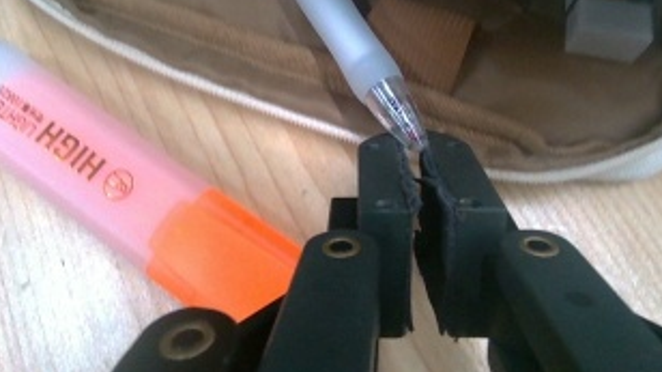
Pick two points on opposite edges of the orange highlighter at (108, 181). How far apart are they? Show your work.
Real size ≈ 2.3 cm
Opposite edges: (81, 221), (139, 137)
Apparent size = √((139 − 81)² + (221 − 137)²) = 102 px
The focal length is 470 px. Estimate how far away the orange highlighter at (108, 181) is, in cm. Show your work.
Distance from the camera = focal length × real size / apparent size = 470 × 2.3 / 102 = 10.6 cm
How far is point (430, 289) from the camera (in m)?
0.080
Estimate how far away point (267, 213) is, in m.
0.117
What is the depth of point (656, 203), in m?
0.114
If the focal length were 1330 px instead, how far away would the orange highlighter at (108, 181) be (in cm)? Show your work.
Distance from the camera = focal length × real size / apparent size = 1330 × 2.3 / 102 = 30.0 cm
